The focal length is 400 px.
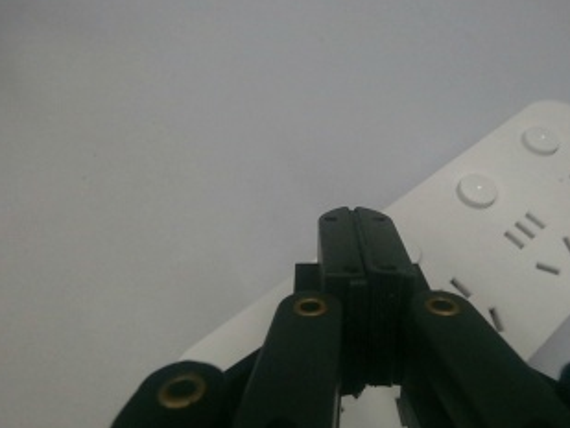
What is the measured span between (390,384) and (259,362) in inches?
1.27

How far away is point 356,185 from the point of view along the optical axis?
0.633 feet

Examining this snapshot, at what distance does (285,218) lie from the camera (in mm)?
184

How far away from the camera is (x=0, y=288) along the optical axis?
0.172 m

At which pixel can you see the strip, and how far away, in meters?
[556,207], 0.143 meters

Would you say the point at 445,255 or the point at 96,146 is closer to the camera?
the point at 445,255

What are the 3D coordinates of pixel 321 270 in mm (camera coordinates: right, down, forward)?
(8, 12, 83)

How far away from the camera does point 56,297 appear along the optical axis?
0.168 m

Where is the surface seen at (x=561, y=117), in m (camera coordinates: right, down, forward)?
(0.122, -0.043, 0.168)

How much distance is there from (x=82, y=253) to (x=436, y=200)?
0.491ft

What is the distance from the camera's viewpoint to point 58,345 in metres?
0.157

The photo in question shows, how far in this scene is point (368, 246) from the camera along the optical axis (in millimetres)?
85

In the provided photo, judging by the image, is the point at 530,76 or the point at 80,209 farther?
the point at 530,76

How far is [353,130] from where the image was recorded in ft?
0.697

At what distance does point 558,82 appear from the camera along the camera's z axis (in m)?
0.227

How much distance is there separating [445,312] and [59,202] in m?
0.186

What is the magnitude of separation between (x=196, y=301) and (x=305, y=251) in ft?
0.162

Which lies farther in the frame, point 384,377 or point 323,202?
point 323,202
